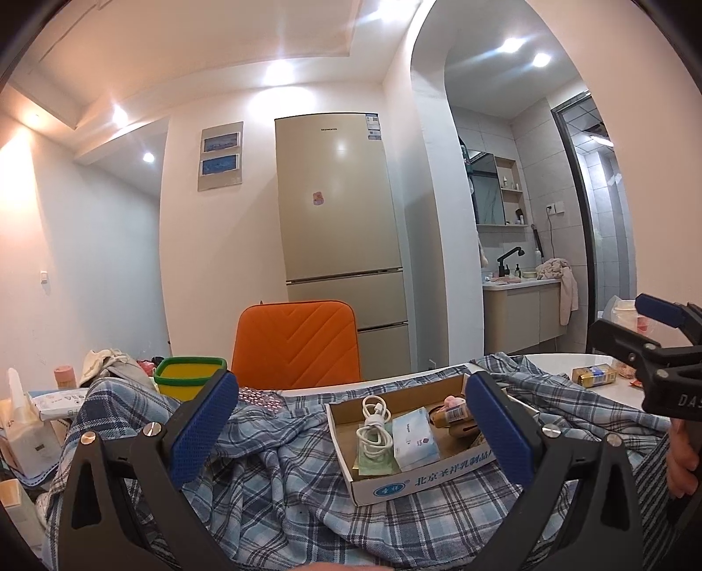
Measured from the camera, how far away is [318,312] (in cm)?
63.8

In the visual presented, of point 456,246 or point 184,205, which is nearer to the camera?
point 456,246

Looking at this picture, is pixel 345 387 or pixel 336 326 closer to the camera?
pixel 345 387

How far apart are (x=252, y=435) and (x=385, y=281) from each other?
3.161ft

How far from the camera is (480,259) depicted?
134.2 cm

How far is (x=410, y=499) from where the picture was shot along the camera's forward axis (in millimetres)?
208

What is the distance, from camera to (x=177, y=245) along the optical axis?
150.5 cm

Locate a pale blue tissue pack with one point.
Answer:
(415, 439)

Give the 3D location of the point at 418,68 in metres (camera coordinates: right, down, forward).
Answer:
(0.415, -1.355, 1.170)

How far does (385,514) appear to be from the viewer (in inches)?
7.46

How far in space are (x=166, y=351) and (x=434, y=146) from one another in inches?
140.03

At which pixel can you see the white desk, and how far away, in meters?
(566, 365), 0.429 meters

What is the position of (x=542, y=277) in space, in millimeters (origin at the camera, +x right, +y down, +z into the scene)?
(1314, -104, 1494)

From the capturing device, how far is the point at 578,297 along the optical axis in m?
1.456

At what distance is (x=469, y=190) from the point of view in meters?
1.315

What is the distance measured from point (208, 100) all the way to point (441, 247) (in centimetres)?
199.3

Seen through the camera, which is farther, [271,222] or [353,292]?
[271,222]

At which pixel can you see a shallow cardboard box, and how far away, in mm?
(421, 477), 211 mm

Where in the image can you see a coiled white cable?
(373, 428)

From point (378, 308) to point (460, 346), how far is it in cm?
53.6

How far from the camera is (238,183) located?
60.85 inches
